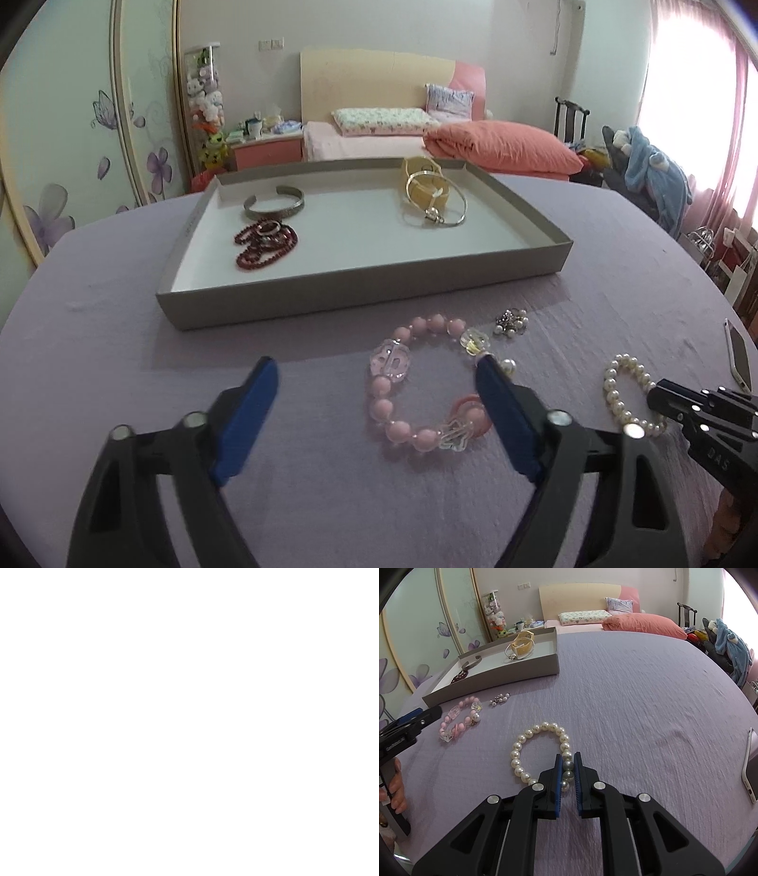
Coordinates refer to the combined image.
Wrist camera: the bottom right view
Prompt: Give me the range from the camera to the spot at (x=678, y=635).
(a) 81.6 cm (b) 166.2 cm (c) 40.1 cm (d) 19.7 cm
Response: (a)

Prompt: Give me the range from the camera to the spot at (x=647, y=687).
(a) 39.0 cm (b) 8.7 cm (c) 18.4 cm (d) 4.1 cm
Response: (c)

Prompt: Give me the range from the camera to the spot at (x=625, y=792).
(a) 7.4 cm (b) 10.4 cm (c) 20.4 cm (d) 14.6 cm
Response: (b)

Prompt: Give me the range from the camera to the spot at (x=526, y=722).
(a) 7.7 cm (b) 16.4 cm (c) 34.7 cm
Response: (b)

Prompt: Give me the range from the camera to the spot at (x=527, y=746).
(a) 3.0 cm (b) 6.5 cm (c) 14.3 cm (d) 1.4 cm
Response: (c)

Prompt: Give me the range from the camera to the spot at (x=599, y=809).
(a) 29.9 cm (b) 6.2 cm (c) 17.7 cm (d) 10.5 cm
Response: (b)

